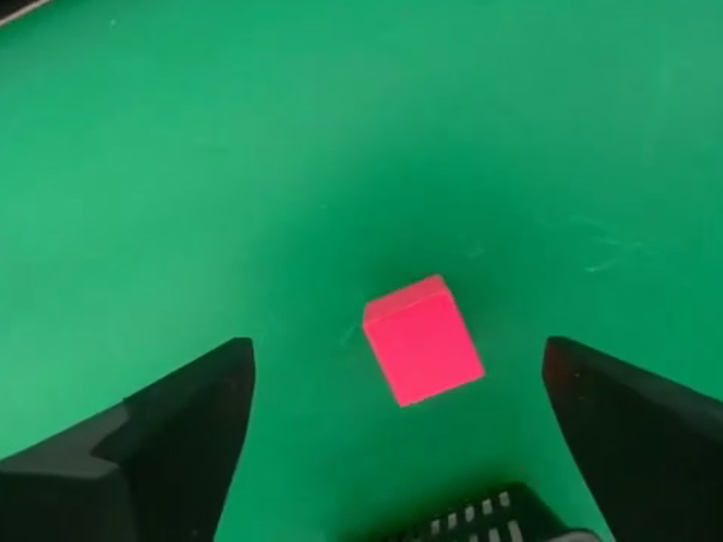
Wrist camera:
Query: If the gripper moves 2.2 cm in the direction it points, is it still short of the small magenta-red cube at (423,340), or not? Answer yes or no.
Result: Yes
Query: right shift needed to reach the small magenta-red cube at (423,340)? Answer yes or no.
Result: Yes
